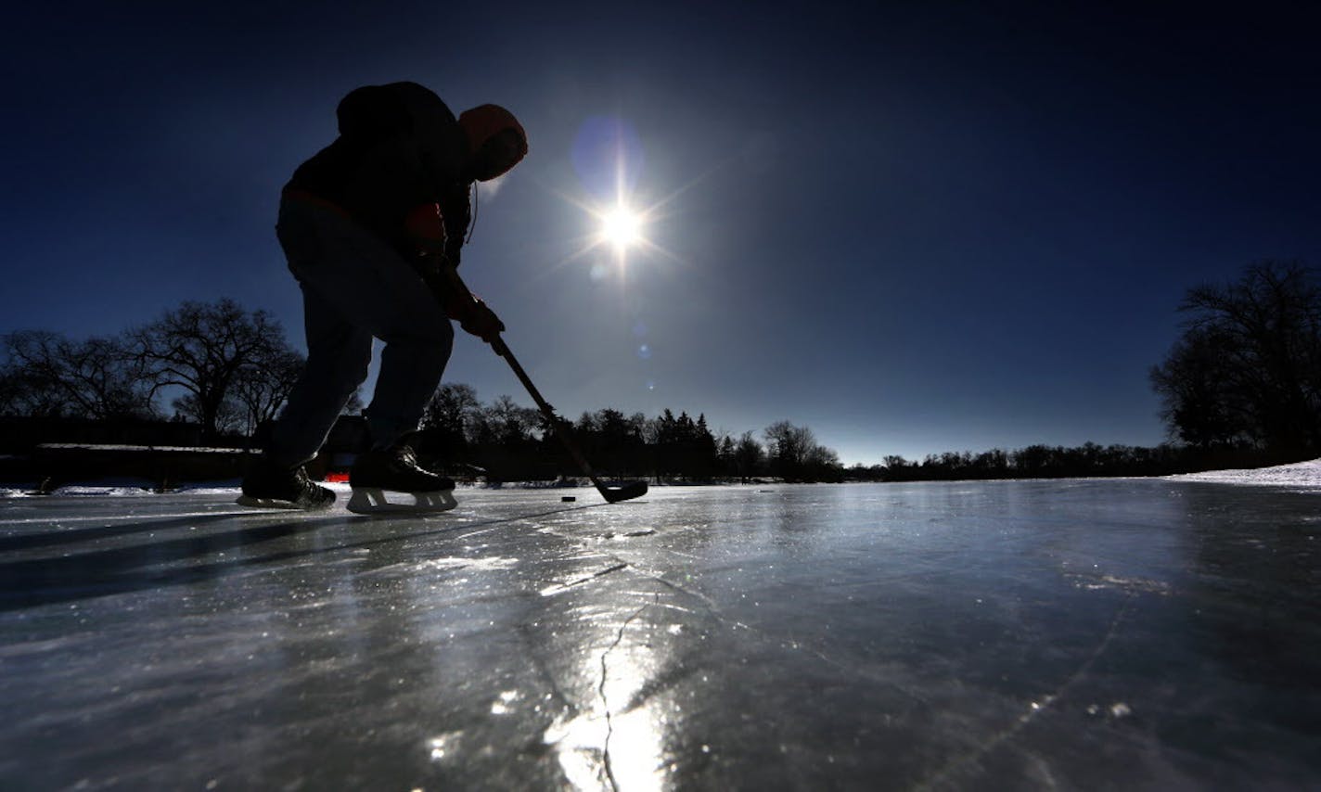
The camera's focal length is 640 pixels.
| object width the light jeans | 1.3ft |
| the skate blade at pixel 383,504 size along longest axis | 1.2ft |
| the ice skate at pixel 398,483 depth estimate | 6.6ft |
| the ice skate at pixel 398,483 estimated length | 1.1ft |
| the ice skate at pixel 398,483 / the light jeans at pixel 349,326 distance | 1.6ft |
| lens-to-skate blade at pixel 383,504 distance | 6.9ft |
